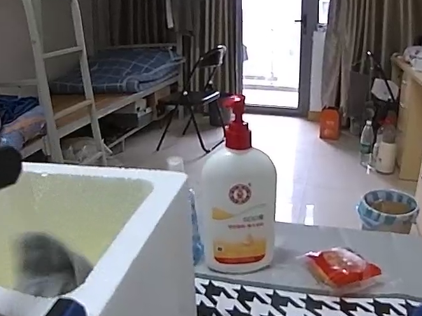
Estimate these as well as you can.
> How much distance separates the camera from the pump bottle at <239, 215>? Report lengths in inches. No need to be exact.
Roughly 16 in.
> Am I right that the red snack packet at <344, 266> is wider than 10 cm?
no
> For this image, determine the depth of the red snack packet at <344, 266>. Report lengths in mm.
Somewhere near 406 mm.
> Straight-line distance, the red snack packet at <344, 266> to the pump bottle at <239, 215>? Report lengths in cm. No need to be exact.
About 13 cm.
